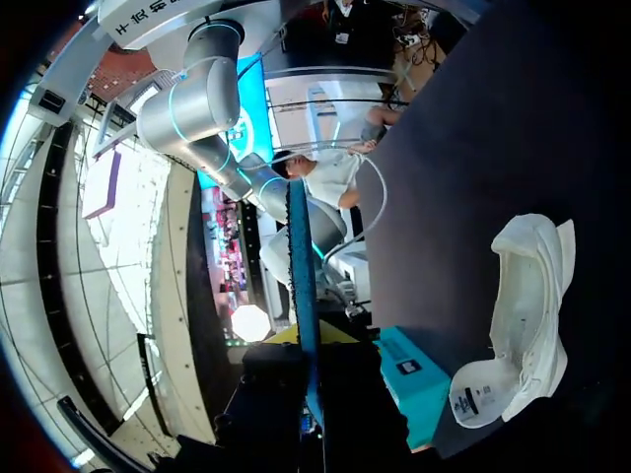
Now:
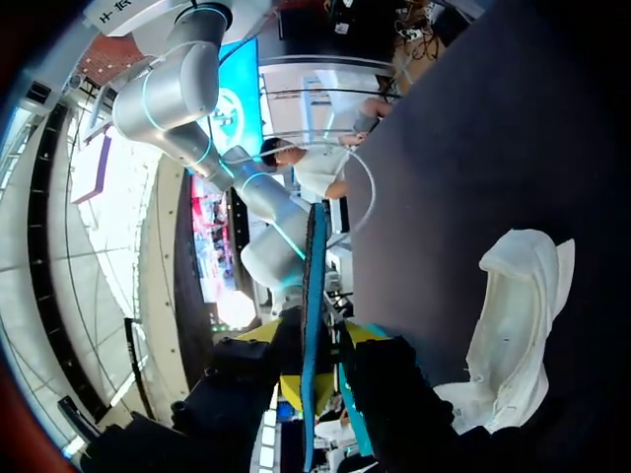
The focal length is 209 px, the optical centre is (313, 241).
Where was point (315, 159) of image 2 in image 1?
[326, 169]
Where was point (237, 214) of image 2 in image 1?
[247, 228]
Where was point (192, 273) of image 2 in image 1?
[205, 288]
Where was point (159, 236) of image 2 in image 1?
[171, 251]
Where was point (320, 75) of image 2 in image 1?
[324, 86]
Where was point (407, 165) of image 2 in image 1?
[417, 168]
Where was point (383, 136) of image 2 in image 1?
[393, 141]
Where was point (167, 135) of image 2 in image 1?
[191, 146]
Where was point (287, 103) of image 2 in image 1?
[293, 116]
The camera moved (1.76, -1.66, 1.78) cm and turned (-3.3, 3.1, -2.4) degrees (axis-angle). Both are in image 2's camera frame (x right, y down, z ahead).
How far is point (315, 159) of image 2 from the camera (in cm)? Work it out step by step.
Same point in image 1: (326, 169)
Lens distortion: small
Without the rotation = (326, 169) rotated by (3.3, -3.1, 2.4) degrees = (318, 156)
Shift in x = 318 - 315 = 3 px, too small to triangulate
Depth ~ 129.8 cm
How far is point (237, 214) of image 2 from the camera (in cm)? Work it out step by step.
Same point in image 1: (247, 228)
Lens distortion: small
Without the rotation = (247, 228) rotated by (3.3, -3.1, 2.4) degrees = (235, 212)
Shift in x = 235 - 237 = -2 px, too small to triangulate
Depth ~ 612.1 cm
